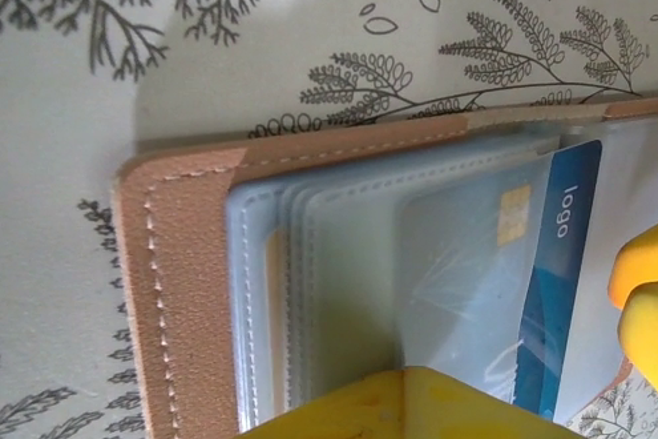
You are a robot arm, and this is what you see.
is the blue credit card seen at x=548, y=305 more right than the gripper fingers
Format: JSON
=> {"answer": true}
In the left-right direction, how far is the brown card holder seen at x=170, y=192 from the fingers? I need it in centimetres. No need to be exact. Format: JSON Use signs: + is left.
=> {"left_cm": 3}
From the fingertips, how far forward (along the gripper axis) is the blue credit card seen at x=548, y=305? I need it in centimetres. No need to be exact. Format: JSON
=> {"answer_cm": 3}
